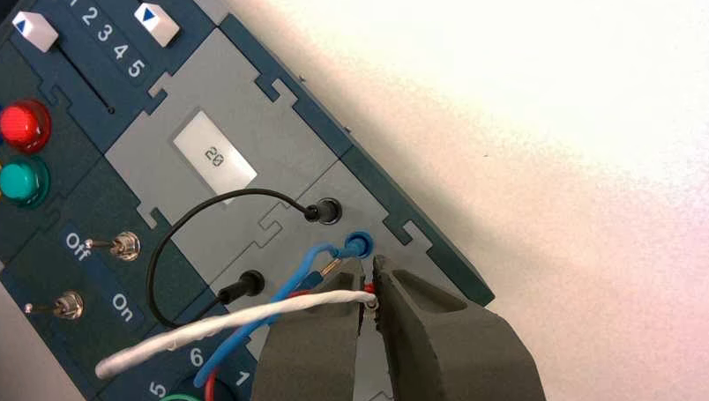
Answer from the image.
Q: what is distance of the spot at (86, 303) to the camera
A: About 217 millimeters
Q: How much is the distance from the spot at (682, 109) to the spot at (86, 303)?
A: About 382 millimeters
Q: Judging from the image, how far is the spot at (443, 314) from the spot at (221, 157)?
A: About 157 millimeters
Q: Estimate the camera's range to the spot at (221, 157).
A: About 203 millimeters
